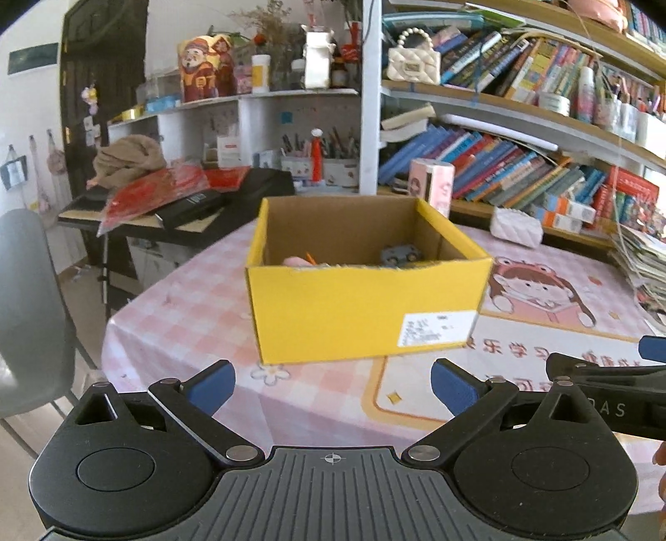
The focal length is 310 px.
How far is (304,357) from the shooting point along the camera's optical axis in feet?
1.032

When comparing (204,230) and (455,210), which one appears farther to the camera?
(455,210)

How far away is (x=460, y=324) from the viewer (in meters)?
0.322

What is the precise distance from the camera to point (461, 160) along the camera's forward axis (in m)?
0.701

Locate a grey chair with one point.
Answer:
(29, 316)

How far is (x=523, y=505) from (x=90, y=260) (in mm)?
2836

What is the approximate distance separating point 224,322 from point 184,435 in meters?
0.323

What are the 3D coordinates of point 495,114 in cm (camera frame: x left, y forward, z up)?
(-43.1, 65.8, 46.4)

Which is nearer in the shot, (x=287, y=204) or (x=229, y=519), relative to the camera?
(x=229, y=519)

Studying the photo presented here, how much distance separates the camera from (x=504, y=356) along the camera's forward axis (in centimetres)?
32.5

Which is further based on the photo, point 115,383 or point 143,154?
point 143,154

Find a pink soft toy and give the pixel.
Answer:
(296,261)

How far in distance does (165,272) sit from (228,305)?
3.348 feet

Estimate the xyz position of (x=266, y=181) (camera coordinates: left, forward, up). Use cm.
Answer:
(18.1, 77.8, 28.0)

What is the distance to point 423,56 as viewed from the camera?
1.762 ft

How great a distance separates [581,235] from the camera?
2.010 ft

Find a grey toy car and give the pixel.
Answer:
[401,254]

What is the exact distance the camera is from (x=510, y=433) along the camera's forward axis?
0.199ft

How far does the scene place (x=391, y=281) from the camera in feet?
0.903

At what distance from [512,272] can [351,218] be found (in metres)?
0.316

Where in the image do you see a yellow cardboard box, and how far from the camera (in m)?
[366,308], 0.289 m
